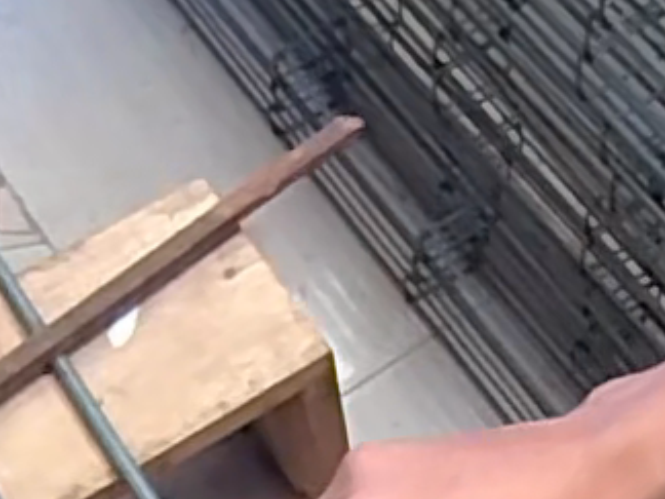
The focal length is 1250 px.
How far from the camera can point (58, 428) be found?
46.9 cm

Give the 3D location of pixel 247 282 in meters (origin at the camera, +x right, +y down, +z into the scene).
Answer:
(-0.033, 0.014, 0.503)

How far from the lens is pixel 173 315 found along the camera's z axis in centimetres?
49.7

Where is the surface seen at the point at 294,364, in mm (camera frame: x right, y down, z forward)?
(-14, 44, 479)

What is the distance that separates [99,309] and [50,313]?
0.092 ft

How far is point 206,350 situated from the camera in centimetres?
48.7

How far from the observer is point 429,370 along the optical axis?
1.663 m

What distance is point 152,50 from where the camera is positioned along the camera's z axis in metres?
2.073

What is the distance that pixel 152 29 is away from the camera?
82.31 inches

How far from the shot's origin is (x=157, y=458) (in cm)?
46.3

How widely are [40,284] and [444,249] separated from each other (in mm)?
1193

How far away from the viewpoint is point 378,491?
0.370 meters

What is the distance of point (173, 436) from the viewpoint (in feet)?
1.534

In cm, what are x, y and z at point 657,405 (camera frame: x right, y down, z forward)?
(10.2, 4.9, 38.3)

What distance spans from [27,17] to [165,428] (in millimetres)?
1754

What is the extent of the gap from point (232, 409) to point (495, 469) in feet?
0.437
